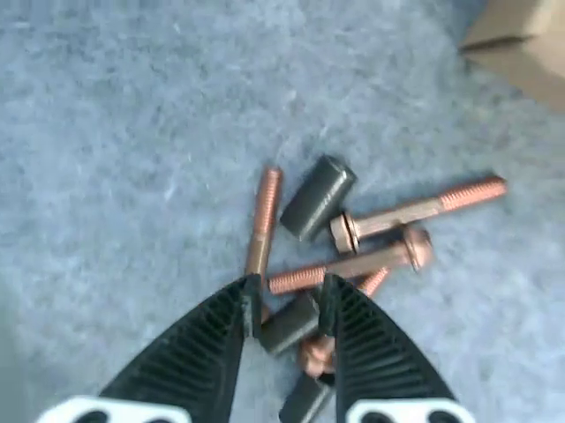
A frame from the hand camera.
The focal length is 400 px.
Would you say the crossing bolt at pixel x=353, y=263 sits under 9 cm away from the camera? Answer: no
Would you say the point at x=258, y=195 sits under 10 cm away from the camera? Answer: no
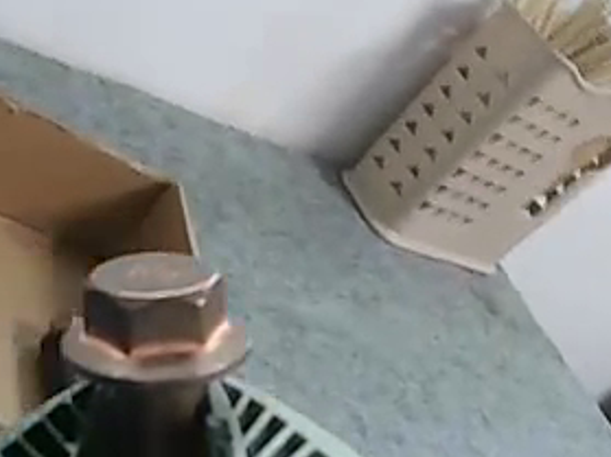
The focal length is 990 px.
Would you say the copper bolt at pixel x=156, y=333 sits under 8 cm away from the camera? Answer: no
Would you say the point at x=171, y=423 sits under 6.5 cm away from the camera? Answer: no
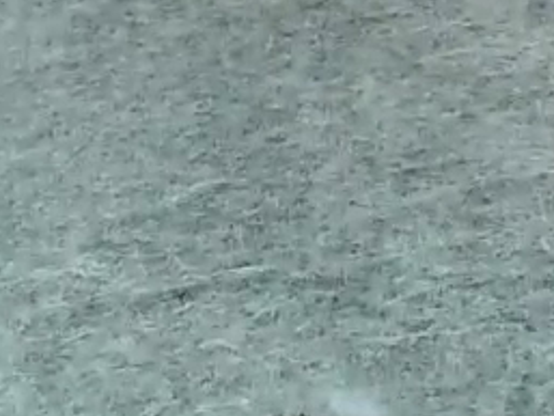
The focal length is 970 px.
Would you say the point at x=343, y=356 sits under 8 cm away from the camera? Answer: no
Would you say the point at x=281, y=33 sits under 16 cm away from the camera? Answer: no
